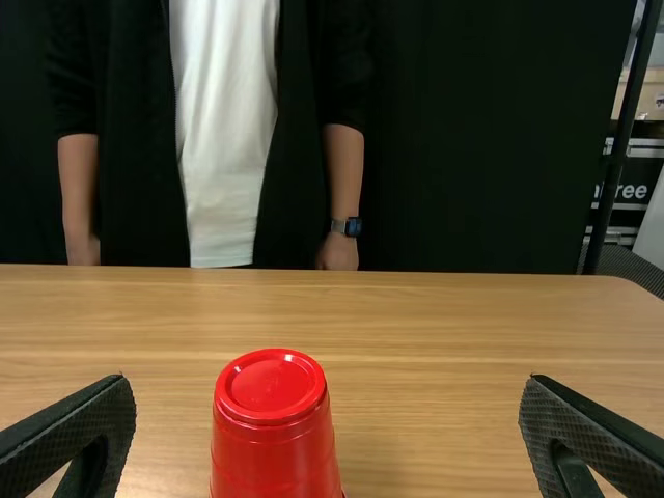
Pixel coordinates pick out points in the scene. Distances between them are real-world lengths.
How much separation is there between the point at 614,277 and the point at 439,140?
39.5cm

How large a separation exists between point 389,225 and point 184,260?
0.42m

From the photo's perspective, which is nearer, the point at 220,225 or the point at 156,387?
the point at 156,387

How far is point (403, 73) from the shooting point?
0.77m

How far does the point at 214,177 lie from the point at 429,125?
436mm

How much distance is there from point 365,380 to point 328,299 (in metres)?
0.18

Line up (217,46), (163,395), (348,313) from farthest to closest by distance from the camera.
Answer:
(217,46)
(348,313)
(163,395)

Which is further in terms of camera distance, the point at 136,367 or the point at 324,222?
the point at 324,222

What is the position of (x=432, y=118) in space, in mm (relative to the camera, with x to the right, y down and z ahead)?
(213, -263, 800)

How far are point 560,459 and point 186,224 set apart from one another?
0.67 m

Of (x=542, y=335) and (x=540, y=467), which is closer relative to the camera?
(x=540, y=467)

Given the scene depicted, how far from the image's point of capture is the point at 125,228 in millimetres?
685

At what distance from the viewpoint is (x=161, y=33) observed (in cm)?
58.7

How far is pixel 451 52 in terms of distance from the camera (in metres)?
0.76

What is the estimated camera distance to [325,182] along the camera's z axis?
2.357 ft

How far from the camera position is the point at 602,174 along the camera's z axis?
0.89 metres

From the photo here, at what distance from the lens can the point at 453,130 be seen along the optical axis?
809 mm

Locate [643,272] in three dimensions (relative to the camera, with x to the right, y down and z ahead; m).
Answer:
(1.084, 0.074, 1.355)

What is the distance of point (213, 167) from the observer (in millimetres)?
648

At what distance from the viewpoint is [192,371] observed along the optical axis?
411 millimetres

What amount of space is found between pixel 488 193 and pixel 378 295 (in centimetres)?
43.8

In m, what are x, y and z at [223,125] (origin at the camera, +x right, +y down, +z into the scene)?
(-0.159, -0.197, 0.629)

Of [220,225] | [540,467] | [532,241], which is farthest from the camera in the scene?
[532,241]
